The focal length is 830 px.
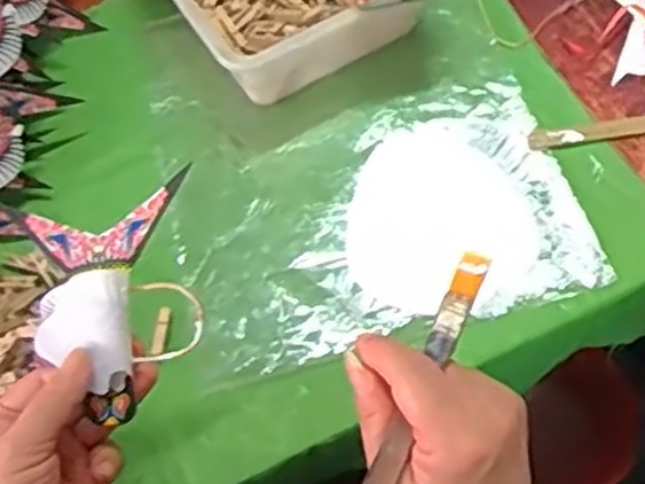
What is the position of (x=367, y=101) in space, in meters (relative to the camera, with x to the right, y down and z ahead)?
(0.036, -0.113, 0.671)

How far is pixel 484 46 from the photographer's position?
69.0cm

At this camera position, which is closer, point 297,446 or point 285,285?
point 297,446

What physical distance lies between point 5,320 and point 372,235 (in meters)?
0.258

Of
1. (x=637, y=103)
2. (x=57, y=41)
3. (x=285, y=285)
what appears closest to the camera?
(x=285, y=285)

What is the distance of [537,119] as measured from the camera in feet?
2.126

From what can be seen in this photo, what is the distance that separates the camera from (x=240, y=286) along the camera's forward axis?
0.595m

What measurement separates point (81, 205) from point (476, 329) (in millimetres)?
312

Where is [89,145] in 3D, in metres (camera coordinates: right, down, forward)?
(-0.186, -0.078, 0.672)

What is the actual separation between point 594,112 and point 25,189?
44.1cm

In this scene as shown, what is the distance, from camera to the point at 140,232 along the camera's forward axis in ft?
1.449

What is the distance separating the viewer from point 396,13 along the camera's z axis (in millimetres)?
655

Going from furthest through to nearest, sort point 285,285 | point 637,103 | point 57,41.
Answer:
point 57,41 > point 637,103 > point 285,285

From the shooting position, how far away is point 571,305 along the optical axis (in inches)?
22.39

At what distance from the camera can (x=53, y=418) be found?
0.414 meters

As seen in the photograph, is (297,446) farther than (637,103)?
No

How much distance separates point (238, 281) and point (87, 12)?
1.013 feet

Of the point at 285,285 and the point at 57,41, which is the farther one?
the point at 57,41

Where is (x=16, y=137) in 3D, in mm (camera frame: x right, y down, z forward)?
(-227, -78, 625)

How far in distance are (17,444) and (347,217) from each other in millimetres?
294

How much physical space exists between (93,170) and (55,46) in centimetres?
14.0

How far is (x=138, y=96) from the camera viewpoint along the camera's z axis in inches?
26.91

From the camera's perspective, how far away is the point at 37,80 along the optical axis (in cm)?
67.7
